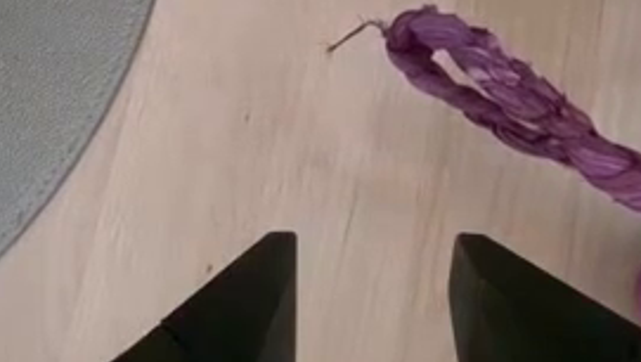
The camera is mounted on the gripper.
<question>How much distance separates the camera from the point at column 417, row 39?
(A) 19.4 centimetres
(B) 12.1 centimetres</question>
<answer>A</answer>
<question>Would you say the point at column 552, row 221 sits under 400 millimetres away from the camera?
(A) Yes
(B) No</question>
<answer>A</answer>
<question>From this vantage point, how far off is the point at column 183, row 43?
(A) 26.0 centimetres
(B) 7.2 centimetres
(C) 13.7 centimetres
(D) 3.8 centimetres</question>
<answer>A</answer>
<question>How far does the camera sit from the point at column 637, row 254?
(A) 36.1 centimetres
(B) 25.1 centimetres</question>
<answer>B</answer>
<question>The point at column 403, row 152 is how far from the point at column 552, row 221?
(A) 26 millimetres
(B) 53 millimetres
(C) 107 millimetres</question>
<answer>B</answer>
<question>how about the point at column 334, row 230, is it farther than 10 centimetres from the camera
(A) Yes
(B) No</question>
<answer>A</answer>
